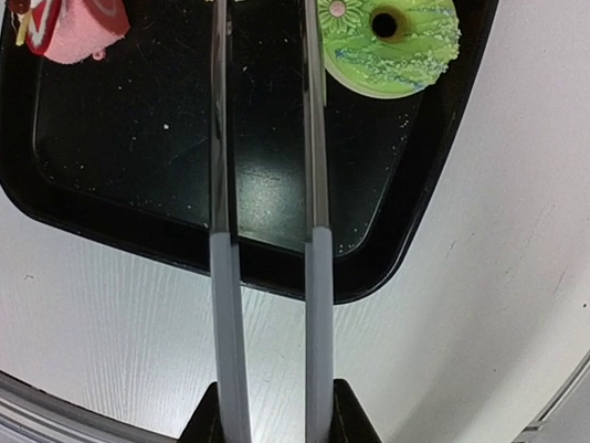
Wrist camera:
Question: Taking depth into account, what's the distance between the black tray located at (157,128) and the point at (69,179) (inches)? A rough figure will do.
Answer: around 3 inches

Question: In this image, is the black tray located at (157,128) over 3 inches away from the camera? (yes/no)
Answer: yes

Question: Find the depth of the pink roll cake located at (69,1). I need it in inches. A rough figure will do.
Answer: around 5 inches

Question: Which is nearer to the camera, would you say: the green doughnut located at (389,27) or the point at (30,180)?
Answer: the green doughnut located at (389,27)

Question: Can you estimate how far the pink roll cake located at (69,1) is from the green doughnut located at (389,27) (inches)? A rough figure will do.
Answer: around 5 inches

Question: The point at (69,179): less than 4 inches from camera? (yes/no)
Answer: no

